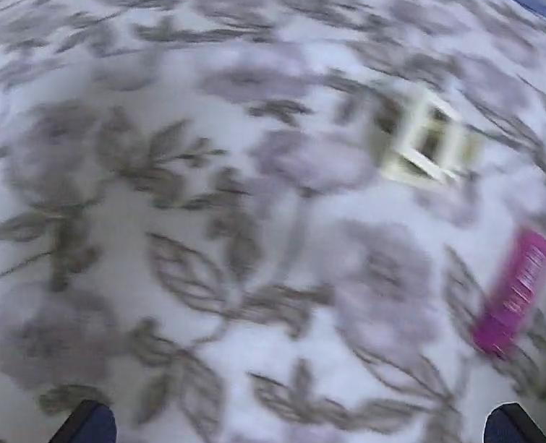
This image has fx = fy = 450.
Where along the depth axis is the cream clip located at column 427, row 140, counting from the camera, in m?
0.231 m.
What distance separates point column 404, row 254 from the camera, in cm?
22.4 cm.
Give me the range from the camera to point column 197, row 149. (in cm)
24.6 cm.
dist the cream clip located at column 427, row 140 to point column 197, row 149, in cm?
12.7 cm.
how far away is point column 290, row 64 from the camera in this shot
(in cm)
27.3 cm.
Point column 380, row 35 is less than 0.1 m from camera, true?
Nope.
